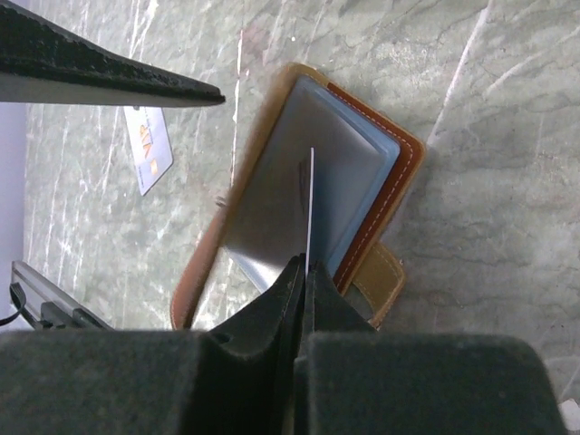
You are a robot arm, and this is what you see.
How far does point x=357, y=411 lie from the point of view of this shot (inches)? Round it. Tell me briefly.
The distance from the camera to point x=357, y=411 is 1 in.
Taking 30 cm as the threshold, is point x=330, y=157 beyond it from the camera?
no
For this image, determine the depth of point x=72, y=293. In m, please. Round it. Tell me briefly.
Seen from the camera, point x=72, y=293 lies at a depth of 0.44 m.
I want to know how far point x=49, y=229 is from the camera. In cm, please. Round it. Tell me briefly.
The estimated depth of point x=49, y=229 from the camera is 50 cm.
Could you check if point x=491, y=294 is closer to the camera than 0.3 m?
yes
